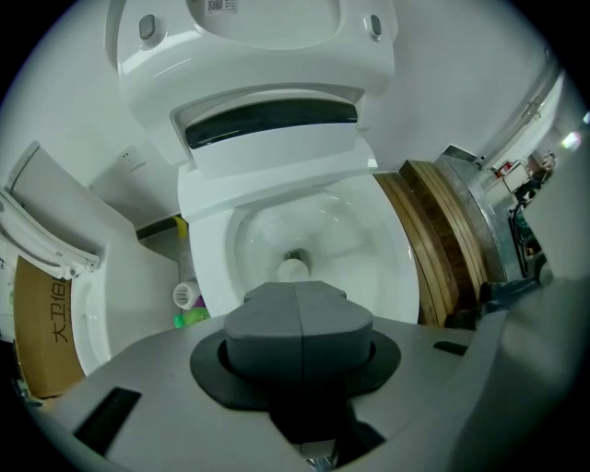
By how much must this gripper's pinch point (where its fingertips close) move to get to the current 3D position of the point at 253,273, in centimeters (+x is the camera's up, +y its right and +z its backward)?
(-3.1, -10.1, -20.1)

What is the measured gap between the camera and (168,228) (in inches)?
24.74

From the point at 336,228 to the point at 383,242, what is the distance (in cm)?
14.3

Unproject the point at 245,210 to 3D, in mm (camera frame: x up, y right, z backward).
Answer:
(53, -98, -270)

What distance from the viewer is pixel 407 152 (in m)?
0.59

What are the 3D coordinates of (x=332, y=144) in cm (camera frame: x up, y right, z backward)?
(17.3, 7.1, -22.7)

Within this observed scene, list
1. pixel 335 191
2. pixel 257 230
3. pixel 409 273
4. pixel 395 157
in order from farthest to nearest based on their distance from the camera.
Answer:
pixel 395 157 → pixel 257 230 → pixel 335 191 → pixel 409 273

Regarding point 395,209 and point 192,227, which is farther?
point 395,209

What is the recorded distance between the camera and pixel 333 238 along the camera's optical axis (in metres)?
0.39

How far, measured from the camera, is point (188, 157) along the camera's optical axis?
168 millimetres

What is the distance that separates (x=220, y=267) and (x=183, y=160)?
180mm

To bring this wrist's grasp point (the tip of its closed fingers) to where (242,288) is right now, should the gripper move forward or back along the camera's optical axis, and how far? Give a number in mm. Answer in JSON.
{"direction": "forward", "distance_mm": 108}

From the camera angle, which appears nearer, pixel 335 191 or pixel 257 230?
pixel 335 191

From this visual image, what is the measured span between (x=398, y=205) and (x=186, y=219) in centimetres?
88.0

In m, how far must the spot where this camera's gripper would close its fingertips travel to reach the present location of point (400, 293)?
0.21

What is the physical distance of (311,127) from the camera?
19.2 cm

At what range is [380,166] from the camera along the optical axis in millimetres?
666

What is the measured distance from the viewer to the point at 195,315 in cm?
37.4

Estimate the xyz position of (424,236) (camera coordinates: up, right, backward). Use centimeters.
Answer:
(0.3, 69.0, -58.2)

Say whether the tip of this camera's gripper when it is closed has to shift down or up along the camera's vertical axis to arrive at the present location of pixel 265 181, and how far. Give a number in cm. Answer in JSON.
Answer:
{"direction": "up", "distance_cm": 14.8}

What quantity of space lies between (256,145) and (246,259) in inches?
9.01

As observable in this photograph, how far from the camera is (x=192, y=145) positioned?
158 mm

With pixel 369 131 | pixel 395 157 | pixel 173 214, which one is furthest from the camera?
pixel 395 157

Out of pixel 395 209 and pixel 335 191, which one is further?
pixel 395 209

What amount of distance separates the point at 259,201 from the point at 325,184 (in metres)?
0.16

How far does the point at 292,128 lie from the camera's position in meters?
0.18

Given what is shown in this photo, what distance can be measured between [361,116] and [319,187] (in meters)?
0.18
